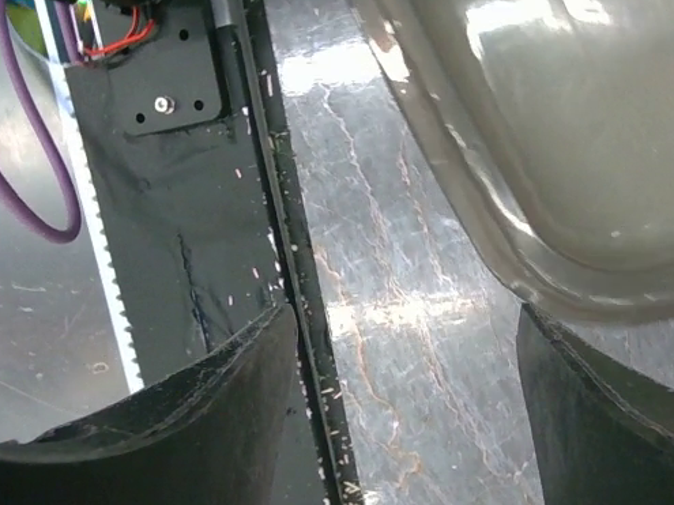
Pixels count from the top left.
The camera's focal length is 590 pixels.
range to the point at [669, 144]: 11 inches.
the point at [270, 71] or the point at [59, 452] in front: The point at [59, 452].
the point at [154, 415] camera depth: 3 inches.
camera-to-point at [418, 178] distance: 13 inches.
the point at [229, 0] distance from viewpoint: 13 inches.
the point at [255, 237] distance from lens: 14 inches.
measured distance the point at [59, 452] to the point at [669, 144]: 12 inches.
